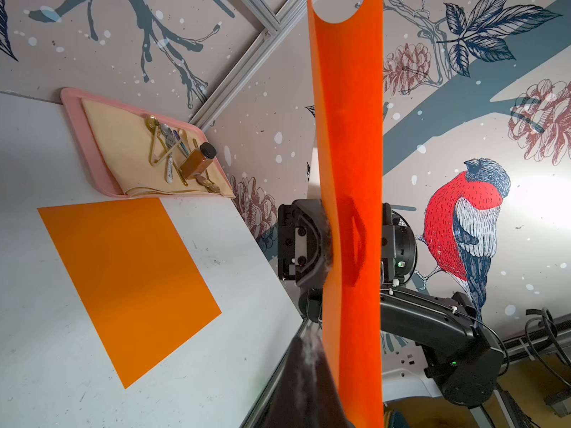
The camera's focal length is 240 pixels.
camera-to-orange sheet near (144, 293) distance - 0.433 metres
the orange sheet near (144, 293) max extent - 0.291 metres
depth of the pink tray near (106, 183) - 0.480 metres
